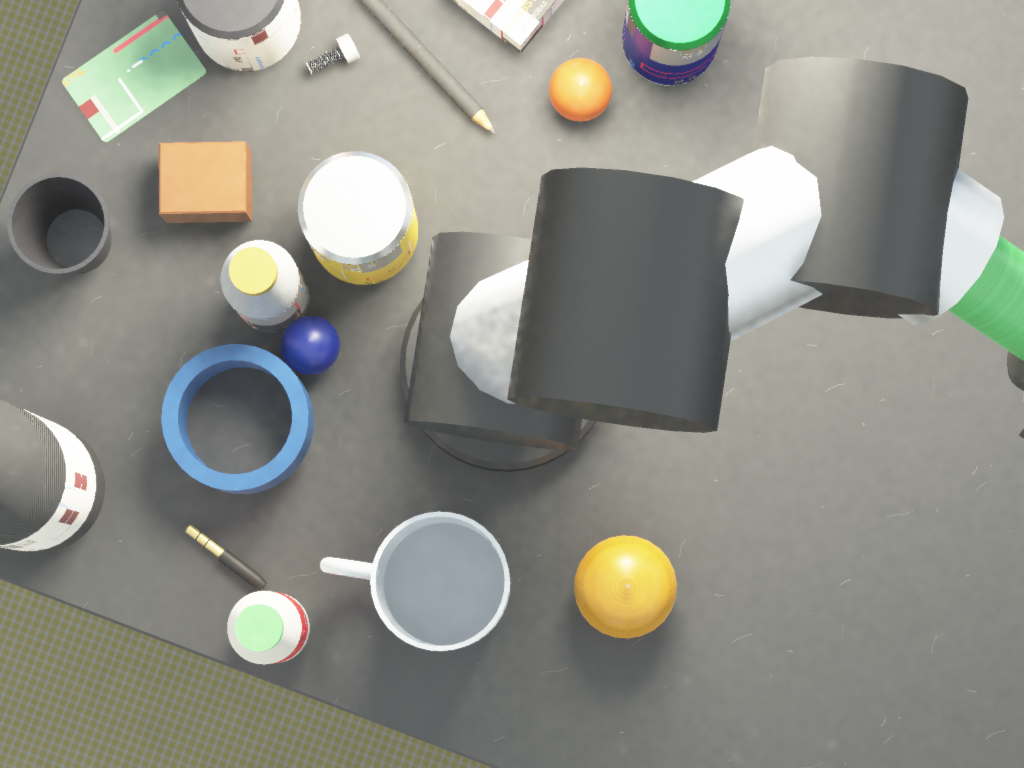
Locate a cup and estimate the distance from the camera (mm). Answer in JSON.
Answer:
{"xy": [60, 224], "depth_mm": 1833}

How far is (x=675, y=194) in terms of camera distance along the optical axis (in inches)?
52.55

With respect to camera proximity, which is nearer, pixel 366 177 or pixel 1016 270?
pixel 1016 270

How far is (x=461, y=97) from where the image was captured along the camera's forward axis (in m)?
1.832

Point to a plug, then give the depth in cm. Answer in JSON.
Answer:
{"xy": [228, 559], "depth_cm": 180.6}

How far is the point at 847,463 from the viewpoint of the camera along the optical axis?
5.972ft

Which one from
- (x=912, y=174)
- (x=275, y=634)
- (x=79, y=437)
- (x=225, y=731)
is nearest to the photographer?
(x=912, y=174)

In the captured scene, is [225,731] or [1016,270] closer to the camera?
[1016,270]

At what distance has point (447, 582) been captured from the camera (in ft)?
5.938

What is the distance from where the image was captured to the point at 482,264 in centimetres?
162.1

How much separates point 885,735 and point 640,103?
18.16 inches

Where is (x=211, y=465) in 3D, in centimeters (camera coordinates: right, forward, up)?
(-20.4, 182.2, -5.5)

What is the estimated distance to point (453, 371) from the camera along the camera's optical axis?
161.9cm

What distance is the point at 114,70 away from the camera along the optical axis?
184.6 centimetres

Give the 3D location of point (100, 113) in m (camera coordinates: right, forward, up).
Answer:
(-0.283, 1.844, 0.186)

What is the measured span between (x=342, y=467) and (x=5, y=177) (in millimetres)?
776

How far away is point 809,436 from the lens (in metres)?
1.822

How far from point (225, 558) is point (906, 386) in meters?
0.477

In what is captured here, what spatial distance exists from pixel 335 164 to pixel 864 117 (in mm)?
462
